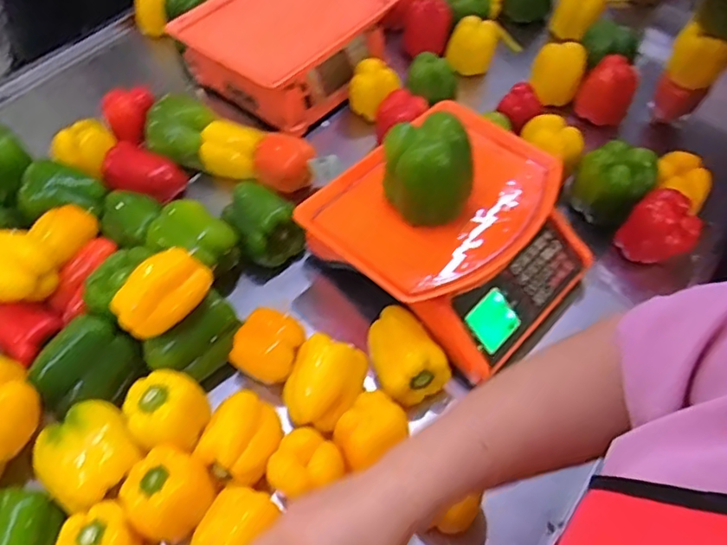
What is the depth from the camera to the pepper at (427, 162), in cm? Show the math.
Opposite edges: (434, 112), (433, 226)
True size across the line of sight ≈ 12.6 cm
Size in the image = √((434 - 433)² + (226 - 112)²) = 114 px
Focal length ≈ 580 px
Distance = focal length × true size / size in the image = 580 × 12.6 / 114 = 64.1 cm
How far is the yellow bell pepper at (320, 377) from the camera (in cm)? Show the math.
Opposite edges: (332, 338), (295, 426)
True size across the line of sight ≈ 10.1 cm
Size in the image = √((332 - 295)² + (426 - 338)²) = 95 px
Distance = focal length × true size / size in the image = 580 × 10.1 / 95 = 61.7 cm
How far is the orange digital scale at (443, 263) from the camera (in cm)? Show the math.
Opposite edges: (375, 148), (558, 307)
True size across the line of sight ≈ 29.5 cm
Size in the image = √((558 - 375)² + (307 - 148)²) = 242 px
Distance = focal length × true size / size in the image = 580 × 29.5 / 242 = 70.7 cm
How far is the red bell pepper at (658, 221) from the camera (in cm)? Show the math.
Opposite edges: (617, 229), (702, 229)
True size across the line of sight ≈ 11.2 cm
Size in the image = 702 - 617 = 85 px
Distance = focal length × true size / size in the image = 580 × 11.2 / 85 = 76.4 cm
